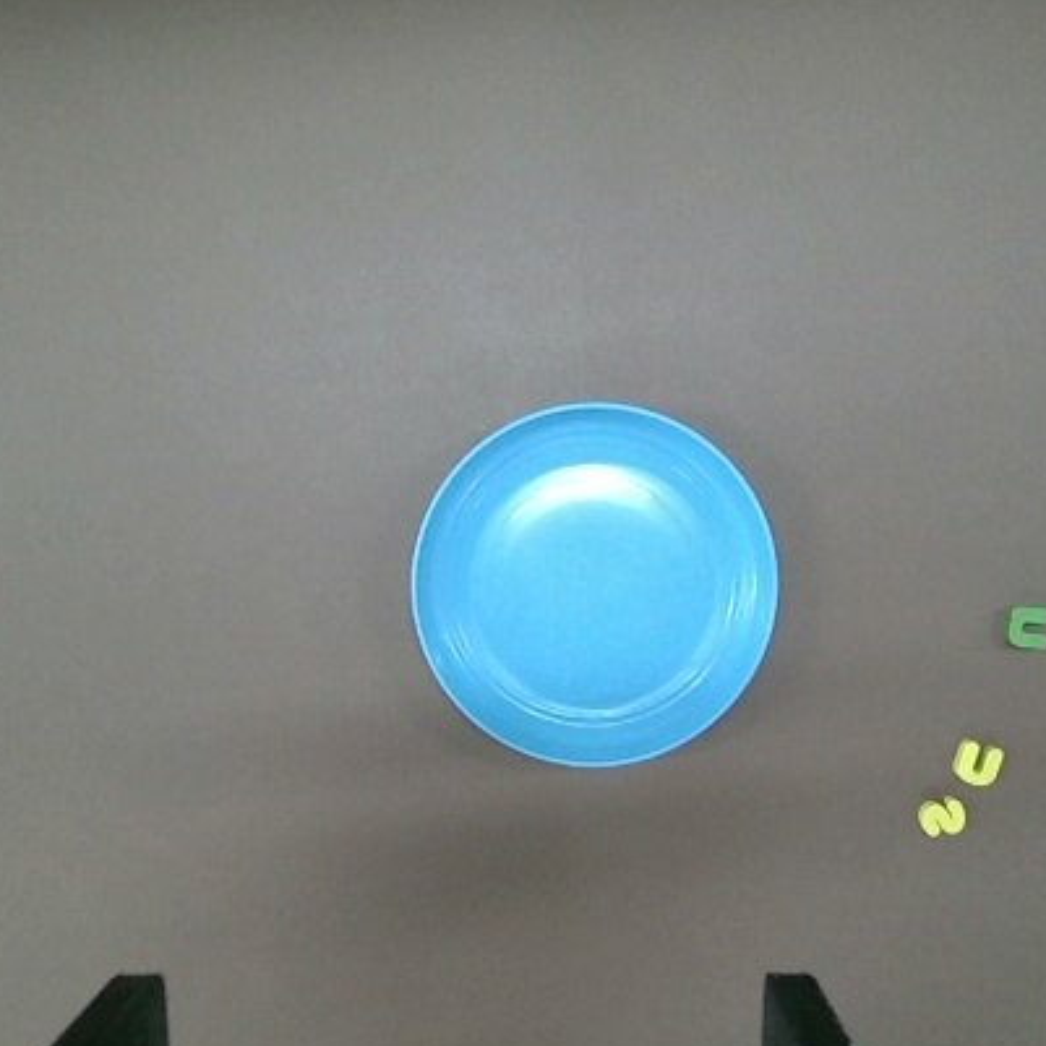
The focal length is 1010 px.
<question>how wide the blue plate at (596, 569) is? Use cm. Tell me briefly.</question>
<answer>19.6 cm or so.</answer>
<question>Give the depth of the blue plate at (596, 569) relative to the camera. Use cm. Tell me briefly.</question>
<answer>Approximately 56.3 cm.</answer>
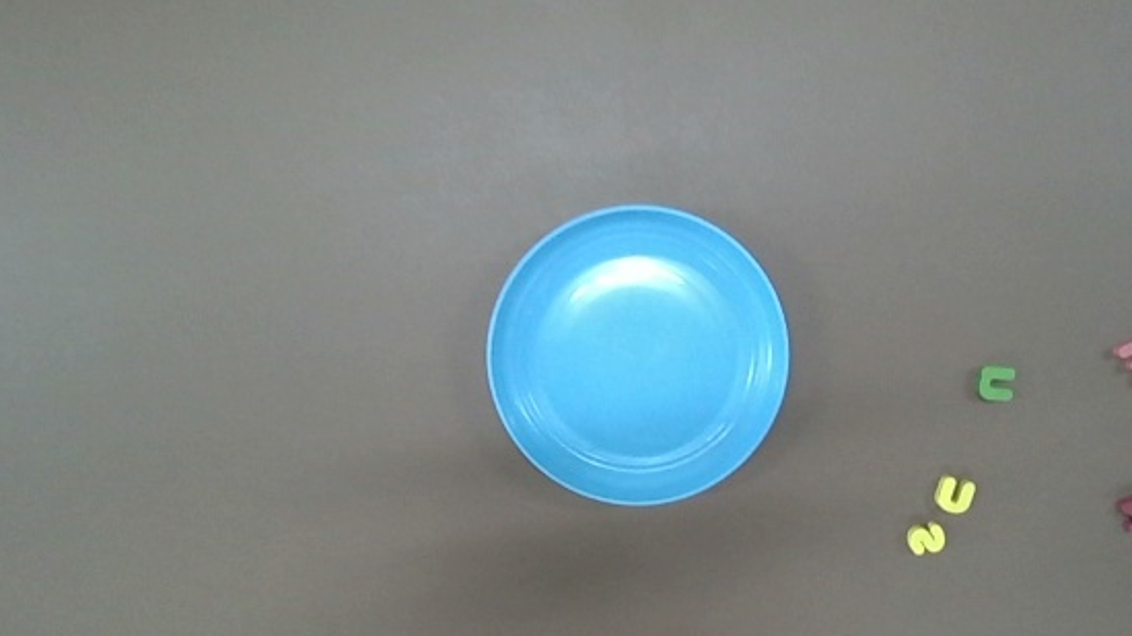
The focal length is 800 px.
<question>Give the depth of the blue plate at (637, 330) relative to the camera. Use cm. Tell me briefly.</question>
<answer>Approximately 53.8 cm.</answer>
